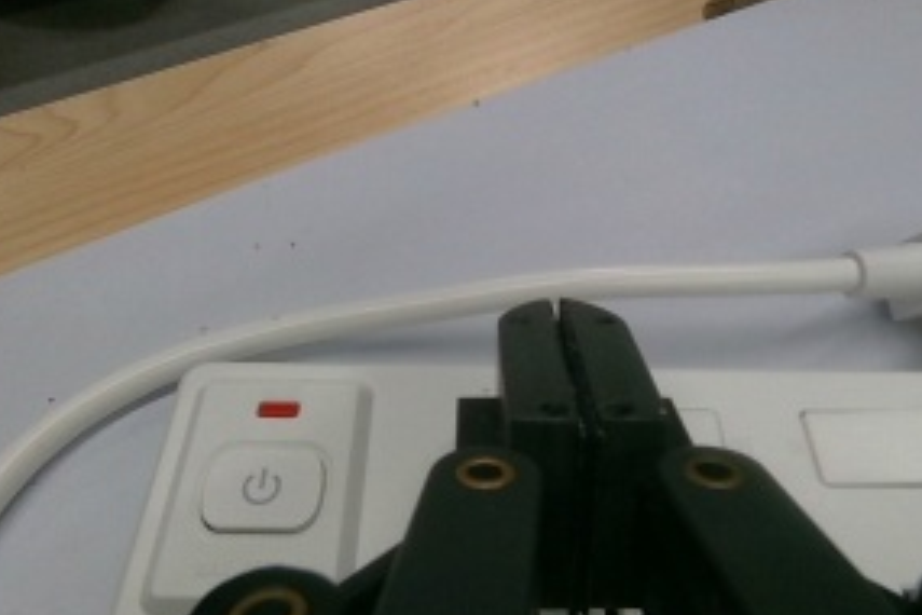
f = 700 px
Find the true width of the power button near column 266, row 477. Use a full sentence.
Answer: The true width of the power button near column 266, row 477 is 1.7cm.
